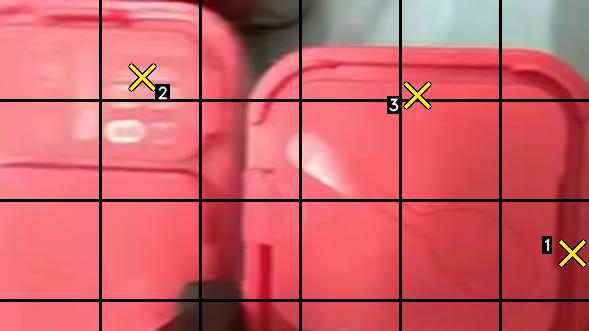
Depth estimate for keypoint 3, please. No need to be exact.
It's roughly 86 mm from the lens.
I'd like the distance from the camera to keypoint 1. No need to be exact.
It's 83 mm away.
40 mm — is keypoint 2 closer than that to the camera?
Nope.
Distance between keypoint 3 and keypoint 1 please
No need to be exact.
That's roughly 29 mm.
